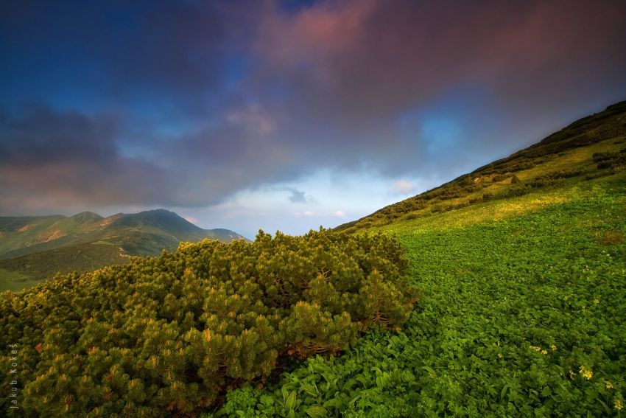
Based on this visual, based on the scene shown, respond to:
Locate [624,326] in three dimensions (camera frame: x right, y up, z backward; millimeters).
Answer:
(9096, -3423, -7918)

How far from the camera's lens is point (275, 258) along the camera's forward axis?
9.99m

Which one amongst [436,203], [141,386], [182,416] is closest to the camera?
[141,386]

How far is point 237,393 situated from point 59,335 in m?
4.99

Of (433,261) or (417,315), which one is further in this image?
(433,261)

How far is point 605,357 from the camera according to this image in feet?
22.9

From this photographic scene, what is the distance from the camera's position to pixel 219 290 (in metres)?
7.62

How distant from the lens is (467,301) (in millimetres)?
11570

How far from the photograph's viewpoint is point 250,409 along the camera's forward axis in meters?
6.09

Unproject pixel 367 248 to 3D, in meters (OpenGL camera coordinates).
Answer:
(3.13, -2.23, -15.45)

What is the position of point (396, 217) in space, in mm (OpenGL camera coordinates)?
(14196, -1376, -46000)

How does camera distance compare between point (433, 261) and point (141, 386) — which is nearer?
point (141, 386)

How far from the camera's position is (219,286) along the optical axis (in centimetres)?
847

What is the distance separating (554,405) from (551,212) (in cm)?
2060

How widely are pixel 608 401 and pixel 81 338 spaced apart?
1198 centimetres

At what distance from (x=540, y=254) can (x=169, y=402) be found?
58.4ft

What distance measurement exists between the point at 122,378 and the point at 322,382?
4614 millimetres

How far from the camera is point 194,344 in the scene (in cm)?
585

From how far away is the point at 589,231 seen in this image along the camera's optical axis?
15672mm

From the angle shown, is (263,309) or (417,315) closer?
(263,309)

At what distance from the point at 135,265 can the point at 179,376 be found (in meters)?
7.79

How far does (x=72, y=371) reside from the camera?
18.1 feet

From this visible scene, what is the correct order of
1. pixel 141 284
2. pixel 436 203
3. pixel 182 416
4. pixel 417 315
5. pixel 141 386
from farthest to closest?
pixel 436 203, pixel 417 315, pixel 141 284, pixel 182 416, pixel 141 386
